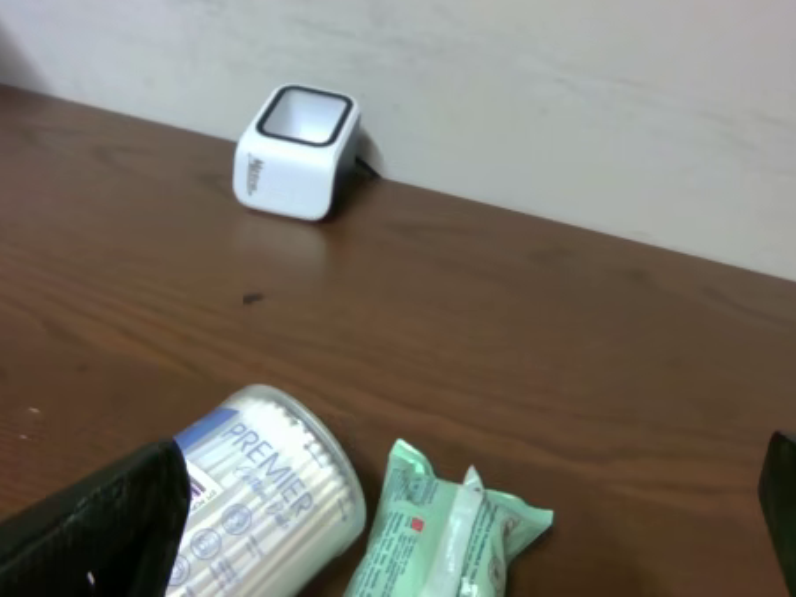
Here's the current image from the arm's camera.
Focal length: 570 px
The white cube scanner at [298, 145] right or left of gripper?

left

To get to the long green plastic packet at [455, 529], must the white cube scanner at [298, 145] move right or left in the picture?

right

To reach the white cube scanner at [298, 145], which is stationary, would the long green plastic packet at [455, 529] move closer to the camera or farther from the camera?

farther

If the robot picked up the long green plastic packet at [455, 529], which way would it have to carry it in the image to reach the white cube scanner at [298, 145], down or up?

up

